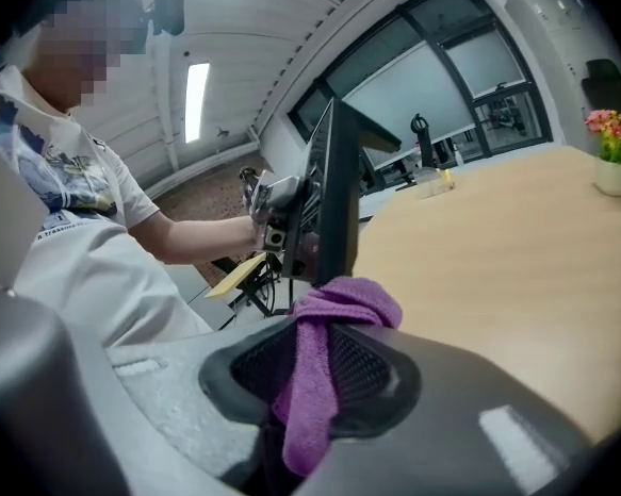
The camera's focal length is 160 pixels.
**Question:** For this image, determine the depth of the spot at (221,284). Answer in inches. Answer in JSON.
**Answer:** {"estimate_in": 59}

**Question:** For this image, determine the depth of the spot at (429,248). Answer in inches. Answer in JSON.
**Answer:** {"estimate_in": 14}

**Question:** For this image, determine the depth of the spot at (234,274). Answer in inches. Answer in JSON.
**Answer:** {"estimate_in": 61}

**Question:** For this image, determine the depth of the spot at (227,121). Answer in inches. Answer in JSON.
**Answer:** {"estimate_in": 84}

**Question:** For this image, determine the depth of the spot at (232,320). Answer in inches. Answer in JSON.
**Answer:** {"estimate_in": 89}

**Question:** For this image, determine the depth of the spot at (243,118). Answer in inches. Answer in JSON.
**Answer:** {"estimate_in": 91}

